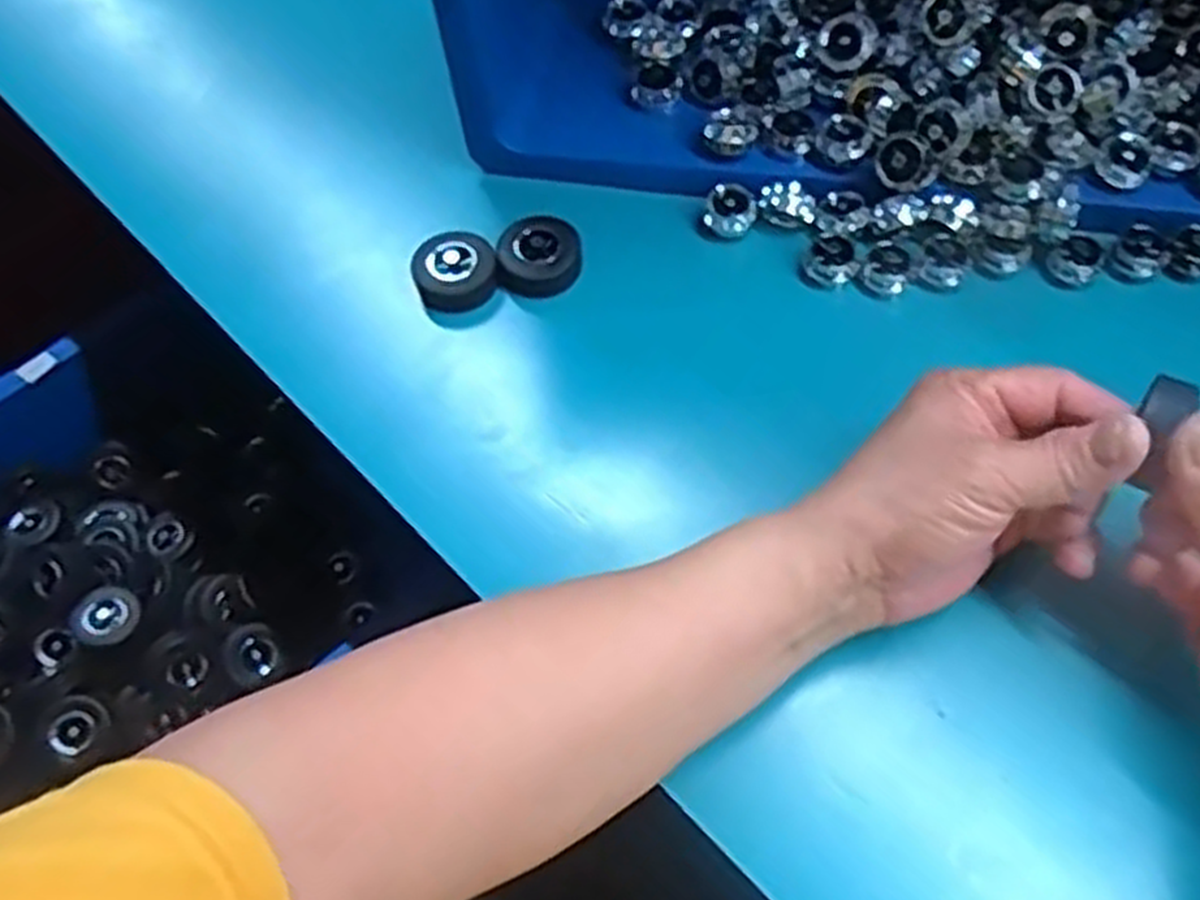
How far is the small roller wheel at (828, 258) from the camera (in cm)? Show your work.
Edges: (799, 265), (857, 265)
True size ≈ 2.6 cm
Apparent size = 857 − 799 = 58 px
Focal length ≈ 1020 px
Distance from the camera = focal length × true size ÷ apparent size = 1020 × 2.6 ÷ 58 = 45.7 cm
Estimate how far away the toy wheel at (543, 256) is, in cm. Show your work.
Edges: (495, 256), (582, 256)
True size ≈ 3.9 cm
Apparent size = 582 − 495 = 87 px
Distance from the camera = focal length × true size ÷ apparent size = 1020 × 3.9 ÷ 87 = 45.7 cm
